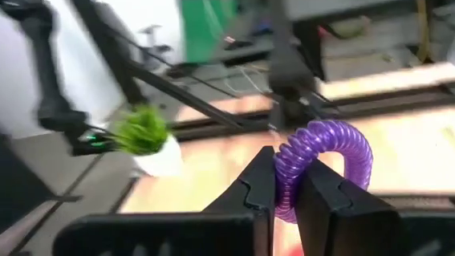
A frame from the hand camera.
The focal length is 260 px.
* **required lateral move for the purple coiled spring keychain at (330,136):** Right.
